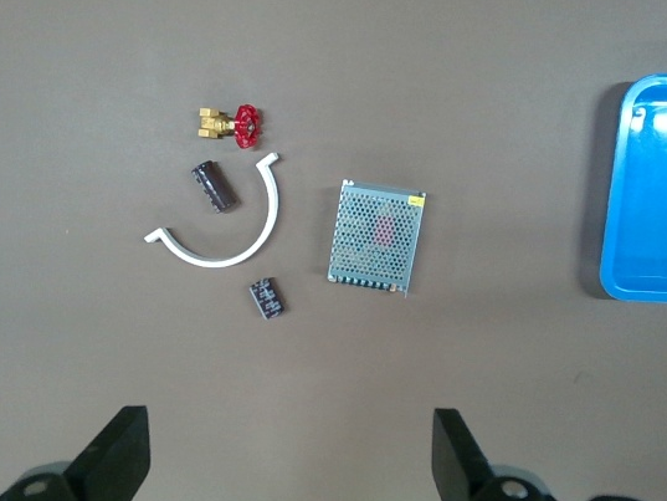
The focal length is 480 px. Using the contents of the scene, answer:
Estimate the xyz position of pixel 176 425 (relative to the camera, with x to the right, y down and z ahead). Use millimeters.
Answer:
(-221, 247, 670)

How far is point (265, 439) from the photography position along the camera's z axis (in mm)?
669

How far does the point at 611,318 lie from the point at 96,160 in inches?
27.37

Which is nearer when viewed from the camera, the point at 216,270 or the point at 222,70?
the point at 222,70

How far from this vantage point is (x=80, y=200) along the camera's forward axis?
24.43 inches

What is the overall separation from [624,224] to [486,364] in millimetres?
245

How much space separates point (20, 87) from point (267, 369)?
0.48 m

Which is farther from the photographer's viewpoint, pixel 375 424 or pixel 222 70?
pixel 375 424

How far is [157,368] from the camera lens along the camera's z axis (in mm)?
657

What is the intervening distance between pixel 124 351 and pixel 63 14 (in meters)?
0.44

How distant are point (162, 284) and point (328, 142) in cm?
28.8

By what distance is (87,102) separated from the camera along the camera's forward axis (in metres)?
0.60

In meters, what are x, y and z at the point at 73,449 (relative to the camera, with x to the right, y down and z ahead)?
(-0.377, 0.288, 0.681)

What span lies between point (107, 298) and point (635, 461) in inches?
29.47

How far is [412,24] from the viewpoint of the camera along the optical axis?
573mm

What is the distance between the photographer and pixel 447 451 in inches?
5.20

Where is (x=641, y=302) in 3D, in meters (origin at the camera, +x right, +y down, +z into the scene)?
(0.392, 0.067, 0.619)

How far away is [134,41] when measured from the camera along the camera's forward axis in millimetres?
585

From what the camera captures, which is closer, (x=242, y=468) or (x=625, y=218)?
(x=625, y=218)

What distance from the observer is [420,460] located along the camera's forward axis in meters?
0.67

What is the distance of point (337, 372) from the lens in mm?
649
